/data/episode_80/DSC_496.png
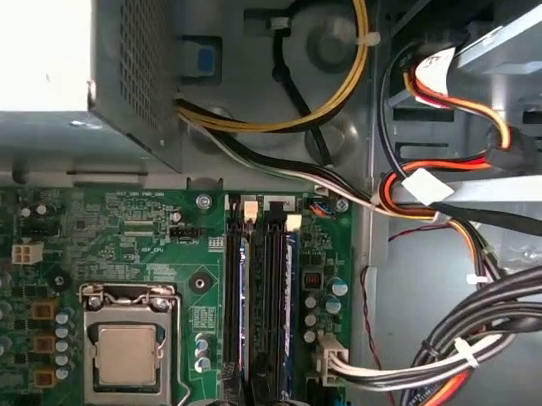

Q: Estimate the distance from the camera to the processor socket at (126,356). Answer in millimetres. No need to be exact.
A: 207
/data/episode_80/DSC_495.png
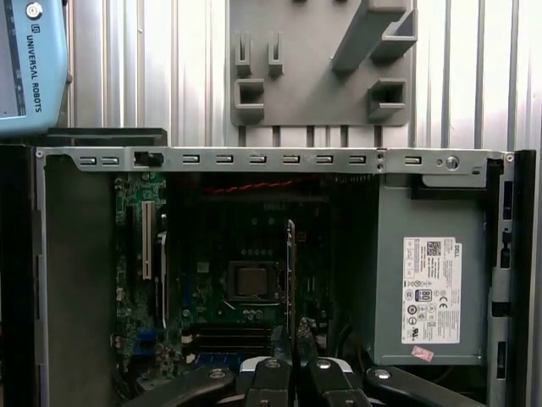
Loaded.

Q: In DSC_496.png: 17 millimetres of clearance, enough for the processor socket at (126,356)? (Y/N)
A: N.
